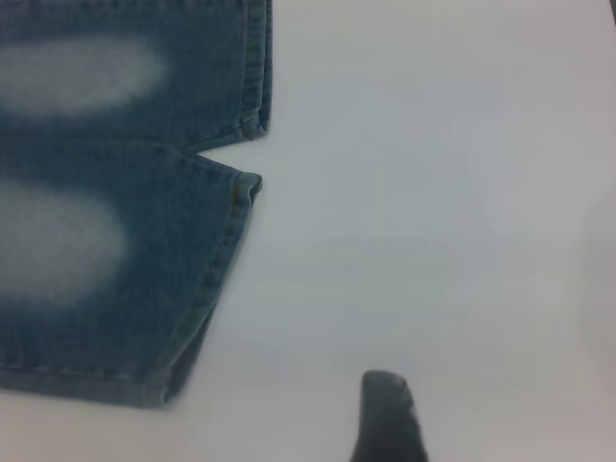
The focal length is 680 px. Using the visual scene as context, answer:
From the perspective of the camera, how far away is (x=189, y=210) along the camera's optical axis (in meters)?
0.503

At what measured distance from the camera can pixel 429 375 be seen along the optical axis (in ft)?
1.392

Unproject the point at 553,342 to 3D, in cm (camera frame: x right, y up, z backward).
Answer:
(15.3, -7.0, -43.2)

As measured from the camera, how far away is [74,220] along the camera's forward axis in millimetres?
503

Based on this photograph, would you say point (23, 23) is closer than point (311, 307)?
No

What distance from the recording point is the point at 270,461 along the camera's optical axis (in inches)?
15.78

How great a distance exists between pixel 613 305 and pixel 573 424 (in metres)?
0.087

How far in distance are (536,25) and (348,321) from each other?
0.319 metres

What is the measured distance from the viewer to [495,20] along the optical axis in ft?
1.950

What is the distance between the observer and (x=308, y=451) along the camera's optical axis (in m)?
0.403

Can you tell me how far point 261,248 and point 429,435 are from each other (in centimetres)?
38.8

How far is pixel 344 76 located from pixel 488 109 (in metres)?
0.120

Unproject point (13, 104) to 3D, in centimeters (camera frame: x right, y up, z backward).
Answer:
(-25.4, 11.0, -58.2)

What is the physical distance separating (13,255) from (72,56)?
0.212 m

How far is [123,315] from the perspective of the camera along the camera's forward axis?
1.497 ft

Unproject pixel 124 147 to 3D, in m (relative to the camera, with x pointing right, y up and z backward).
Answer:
(-0.147, 0.067, -0.539)

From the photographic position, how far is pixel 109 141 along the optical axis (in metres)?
0.543

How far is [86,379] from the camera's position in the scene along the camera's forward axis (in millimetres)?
432

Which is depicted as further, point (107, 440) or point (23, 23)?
point (23, 23)

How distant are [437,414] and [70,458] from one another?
359 mm
